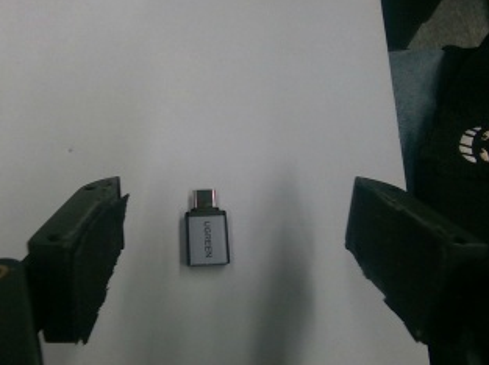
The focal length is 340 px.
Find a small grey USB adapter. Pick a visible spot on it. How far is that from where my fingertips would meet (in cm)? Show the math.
Where the fingertips would meet: at (235, 200), depth ~ 11.4 cm
Small grey USB adapter: at (207, 239), depth ~ 11.6 cm
Ahead = object depth - fingertip depth = 11.6 - 11.4 = 0.2 cm
Right of the fingertips ~ -0.9 cm
Down from the fingertips ~ 1.4 cm
Total distance = sqrt(ahead**2 + right**2 + down**2) = sqrt(0.2**2 + (-0.9)**2 + 1.4**2) = 1.7 cm
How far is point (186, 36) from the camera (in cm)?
15.0
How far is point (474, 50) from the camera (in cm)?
25.6
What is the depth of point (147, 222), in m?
0.124
